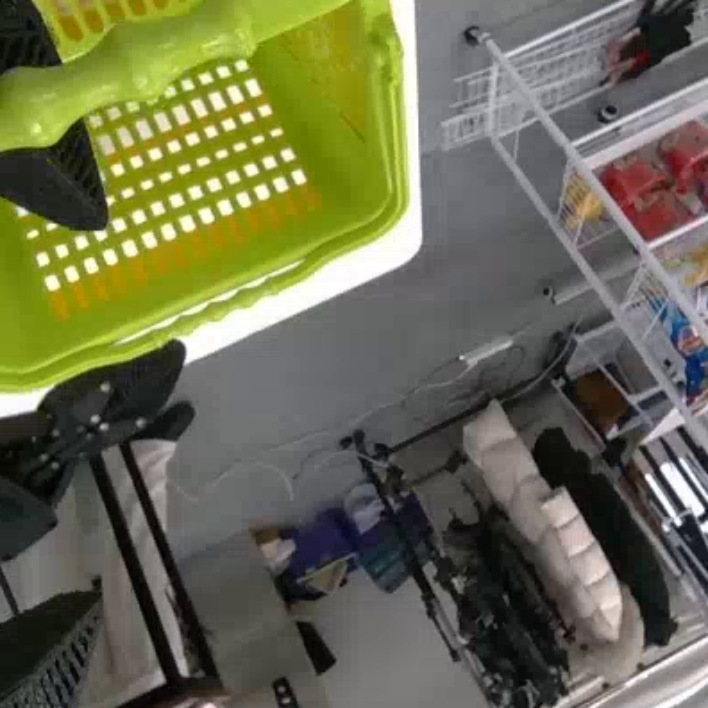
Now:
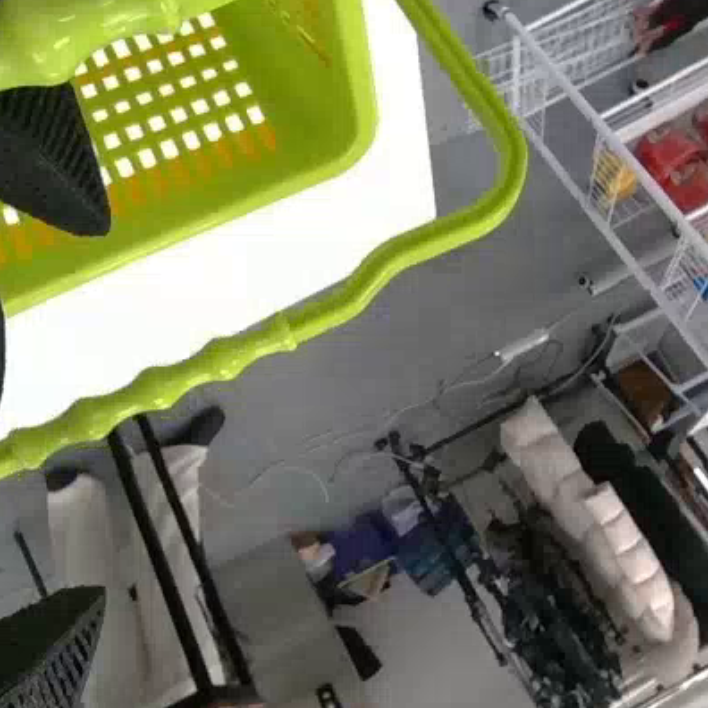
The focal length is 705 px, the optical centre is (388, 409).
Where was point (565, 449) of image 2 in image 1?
[524, 453]
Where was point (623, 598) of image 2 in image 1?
[574, 598]
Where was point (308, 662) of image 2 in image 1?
[265, 656]
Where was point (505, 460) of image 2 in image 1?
[466, 462]
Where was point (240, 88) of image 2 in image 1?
[280, 152]
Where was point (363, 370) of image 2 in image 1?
[332, 371]
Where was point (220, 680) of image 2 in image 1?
[185, 672]
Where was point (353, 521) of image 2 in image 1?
[315, 517]
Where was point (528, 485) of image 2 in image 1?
[487, 487]
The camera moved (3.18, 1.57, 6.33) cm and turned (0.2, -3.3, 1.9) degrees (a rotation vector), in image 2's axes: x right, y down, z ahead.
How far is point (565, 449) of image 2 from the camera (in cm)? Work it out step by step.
Same point in image 1: (524, 453)
Lens distortion: small
With the camera's turn undone = (524, 453) rotated by (-0.2, 3.3, -1.9) degrees = (568, 451)
Shift in x = 568 - 565 = 3 px, too small to triangulate
Depth by eye ≈ 315.9 cm
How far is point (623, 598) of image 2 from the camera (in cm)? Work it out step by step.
Same point in image 1: (574, 598)
Lens distortion: small
With the camera's turn undone = (574, 598) rotated by (-0.2, 3.3, -1.9) degrees = (625, 597)
Shift in x = 625 - 623 = 2 px, too small to triangulate
Depth by eye ≈ 303.6 cm
